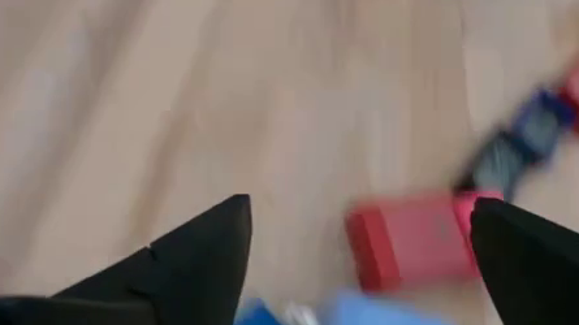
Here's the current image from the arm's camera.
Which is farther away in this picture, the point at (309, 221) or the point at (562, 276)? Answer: The point at (309, 221)
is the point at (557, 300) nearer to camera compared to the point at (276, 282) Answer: Yes
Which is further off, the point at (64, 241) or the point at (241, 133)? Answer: The point at (241, 133)
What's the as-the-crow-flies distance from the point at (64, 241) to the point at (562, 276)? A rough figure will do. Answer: 20 centimetres
